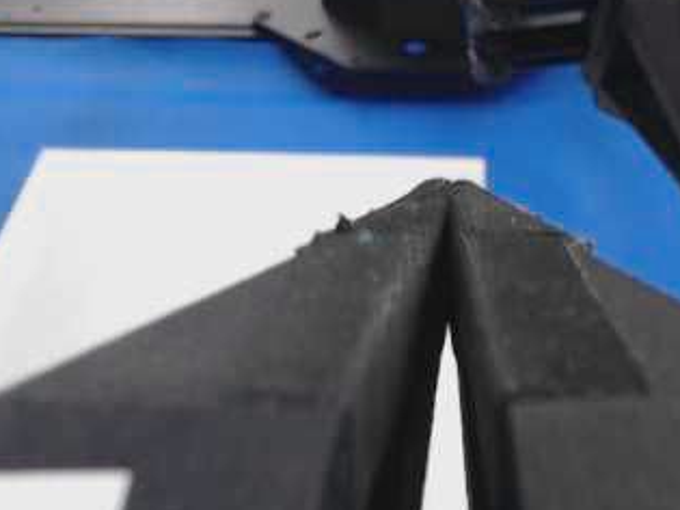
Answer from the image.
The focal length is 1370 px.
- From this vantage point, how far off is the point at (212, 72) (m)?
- 0.779 metres
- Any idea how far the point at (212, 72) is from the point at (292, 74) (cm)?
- 4.5 centimetres
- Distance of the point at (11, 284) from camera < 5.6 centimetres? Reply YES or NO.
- NO
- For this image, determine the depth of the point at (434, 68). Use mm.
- 745 millimetres
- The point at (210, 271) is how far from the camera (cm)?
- 62.6 centimetres
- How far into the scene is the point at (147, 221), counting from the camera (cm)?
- 15.3 centimetres
